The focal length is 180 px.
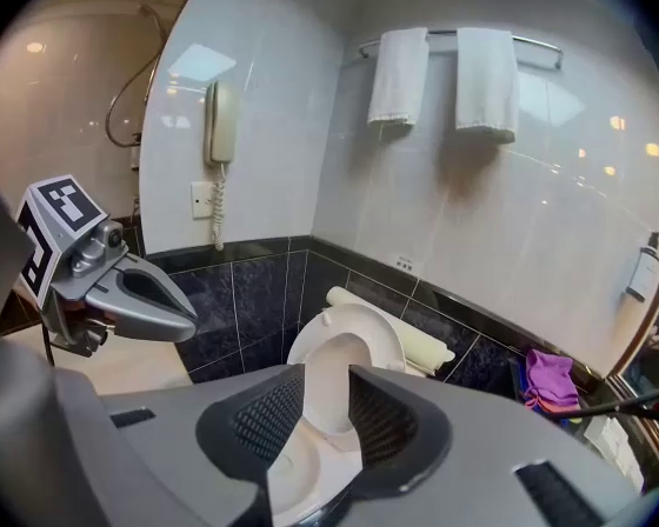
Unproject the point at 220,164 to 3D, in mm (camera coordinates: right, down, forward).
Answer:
(-260, -244, 363)

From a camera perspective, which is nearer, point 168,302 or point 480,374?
point 168,302

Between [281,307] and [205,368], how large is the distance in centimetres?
41.5

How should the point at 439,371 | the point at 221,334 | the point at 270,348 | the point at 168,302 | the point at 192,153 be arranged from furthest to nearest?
the point at 270,348
the point at 221,334
the point at 439,371
the point at 192,153
the point at 168,302

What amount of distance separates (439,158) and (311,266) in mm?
612

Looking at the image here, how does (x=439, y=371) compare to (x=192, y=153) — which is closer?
(x=192, y=153)

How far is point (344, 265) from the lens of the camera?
66.1 cm

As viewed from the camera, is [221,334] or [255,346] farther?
[255,346]

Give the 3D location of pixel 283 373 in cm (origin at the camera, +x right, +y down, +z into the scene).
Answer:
(-2.5, 5.8, 8.3)

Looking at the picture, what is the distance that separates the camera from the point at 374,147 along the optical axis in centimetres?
50.7

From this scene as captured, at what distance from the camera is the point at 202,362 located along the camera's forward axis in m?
0.531

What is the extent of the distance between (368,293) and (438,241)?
285 mm

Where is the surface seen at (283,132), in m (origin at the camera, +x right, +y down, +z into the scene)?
(-0.143, -0.414, 0.486)

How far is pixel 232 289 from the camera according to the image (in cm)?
55.4

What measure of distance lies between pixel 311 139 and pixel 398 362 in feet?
2.408

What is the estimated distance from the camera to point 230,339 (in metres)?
0.605

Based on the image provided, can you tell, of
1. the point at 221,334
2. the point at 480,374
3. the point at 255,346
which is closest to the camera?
the point at 480,374

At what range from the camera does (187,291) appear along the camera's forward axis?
433 millimetres

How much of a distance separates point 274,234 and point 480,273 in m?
0.641

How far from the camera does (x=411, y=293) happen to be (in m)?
0.508

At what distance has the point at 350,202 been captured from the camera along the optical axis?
0.603 m

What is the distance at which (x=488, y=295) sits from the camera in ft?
1.204

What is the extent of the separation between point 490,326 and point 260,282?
2.459 ft
